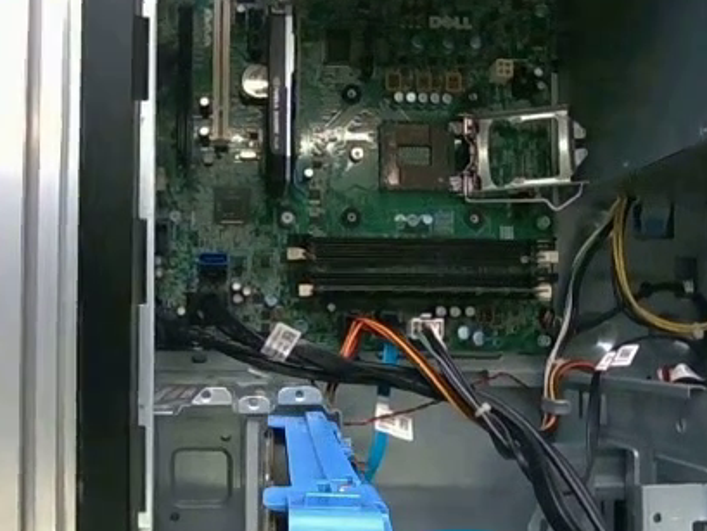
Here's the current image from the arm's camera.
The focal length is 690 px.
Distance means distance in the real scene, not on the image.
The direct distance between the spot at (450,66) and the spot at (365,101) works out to 5.7 centimetres.
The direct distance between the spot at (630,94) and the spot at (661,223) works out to 11.6 centimetres.
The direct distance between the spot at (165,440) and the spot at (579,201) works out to 29.4 centimetres.
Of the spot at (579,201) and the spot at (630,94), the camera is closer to the spot at (630,94).
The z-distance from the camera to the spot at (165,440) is 39.9 centimetres.
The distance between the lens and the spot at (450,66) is 43.6 centimetres.
